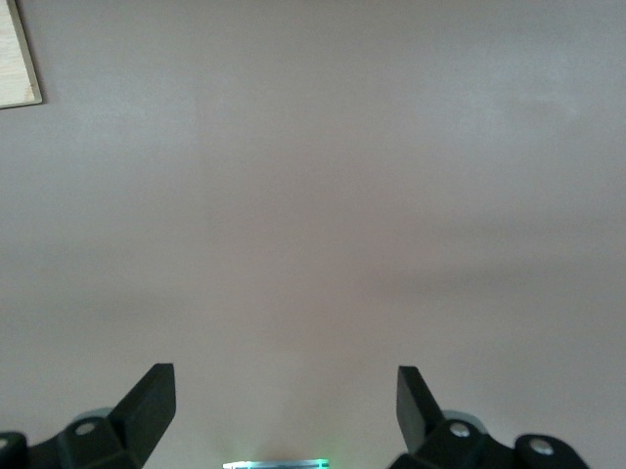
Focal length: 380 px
From where this photo was taken, how far away is point (458, 210)? around 0.595 m
Find the depth of point (98, 224). around 0.590 m
Could you work out the distance between point (584, 269) and point (155, 237)? around 0.702 m
What's the as-the-crow-flies distance from point (560, 374) to point (441, 272)? around 0.302 m
How far is point (155, 237) from where the picture was taken? around 0.597 m
Estimate, in the real 3D scene, the distance from point (98, 224) to point (588, 380). around 0.878 m
